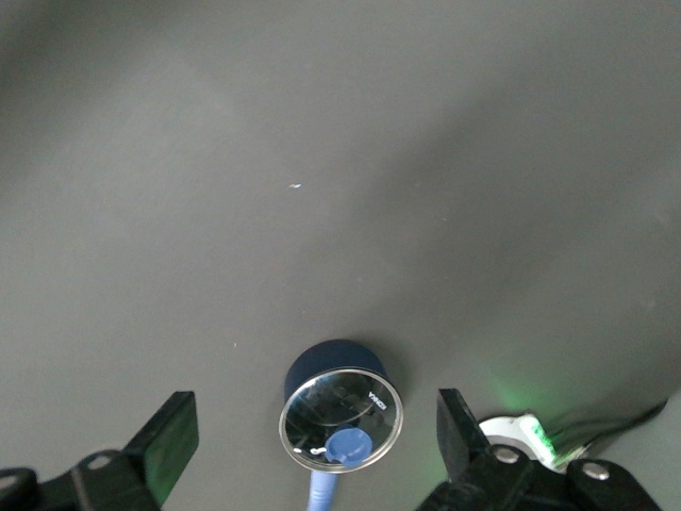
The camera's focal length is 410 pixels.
- pixel <638, 50> depth from viewpoint: 0.548 meters
- true distance the saucepan near <341, 411> to pixel <298, 191>: 0.310 meters
- measured distance pixel <661, 227> to pixel <302, 397>: 0.606 meters
- point-to-point distance pixel <604, 421>–pixel <638, 50>: 0.618 meters
- Distance (pixel <82, 430>, pixel <392, 412>): 0.461 meters
- the saucepan near <341, 411> or pixel <604, 421> farther away: pixel <604, 421>
- depth separation pixel <302, 397> to pixel <661, 227>: 0.087 meters
